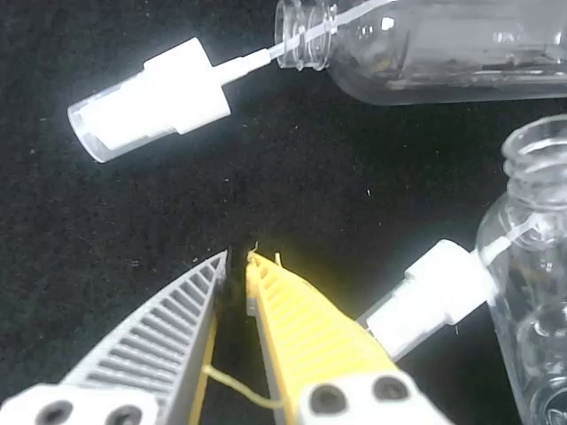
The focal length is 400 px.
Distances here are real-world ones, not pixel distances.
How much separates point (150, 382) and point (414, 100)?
10.7cm

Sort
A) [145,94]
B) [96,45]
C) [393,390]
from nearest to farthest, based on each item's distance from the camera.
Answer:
1. [393,390]
2. [145,94]
3. [96,45]

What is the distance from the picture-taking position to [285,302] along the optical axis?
110 mm

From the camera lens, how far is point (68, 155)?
0.13m

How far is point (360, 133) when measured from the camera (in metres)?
0.14

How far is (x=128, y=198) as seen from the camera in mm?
131

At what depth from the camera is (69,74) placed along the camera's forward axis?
130 millimetres

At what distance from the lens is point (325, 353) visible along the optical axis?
91 mm

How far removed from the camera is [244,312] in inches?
5.14

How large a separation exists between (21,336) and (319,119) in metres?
0.12

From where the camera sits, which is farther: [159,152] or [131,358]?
[159,152]

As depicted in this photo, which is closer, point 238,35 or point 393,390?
point 393,390

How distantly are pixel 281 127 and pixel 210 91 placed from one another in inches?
1.33

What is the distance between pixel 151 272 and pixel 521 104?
0.471 feet

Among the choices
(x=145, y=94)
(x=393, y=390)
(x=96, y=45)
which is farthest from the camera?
(x=96, y=45)

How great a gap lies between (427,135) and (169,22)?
97 millimetres

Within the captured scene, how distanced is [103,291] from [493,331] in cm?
13.5

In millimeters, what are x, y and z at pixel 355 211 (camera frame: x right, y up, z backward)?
(28, -1, -140)

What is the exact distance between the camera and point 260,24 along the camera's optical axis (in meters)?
0.14

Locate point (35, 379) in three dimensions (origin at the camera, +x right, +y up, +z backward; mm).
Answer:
(-74, -53, -125)

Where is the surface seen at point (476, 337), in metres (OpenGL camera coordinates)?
(0.071, -0.046, -0.143)

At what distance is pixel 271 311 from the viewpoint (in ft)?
0.35

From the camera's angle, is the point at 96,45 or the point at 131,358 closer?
the point at 131,358
